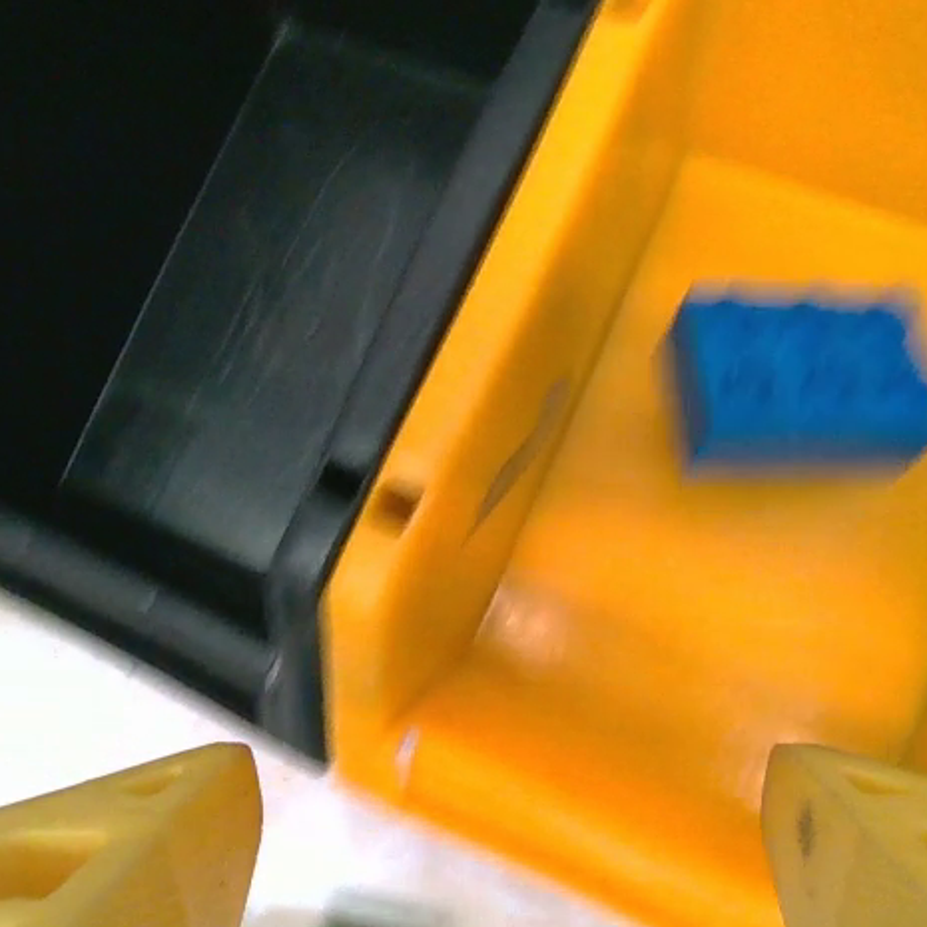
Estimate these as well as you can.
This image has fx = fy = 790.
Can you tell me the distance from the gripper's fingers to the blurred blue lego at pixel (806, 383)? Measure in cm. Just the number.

10.3

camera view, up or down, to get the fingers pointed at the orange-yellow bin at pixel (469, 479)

up

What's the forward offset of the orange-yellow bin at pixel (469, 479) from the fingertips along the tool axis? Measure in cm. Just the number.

4.6

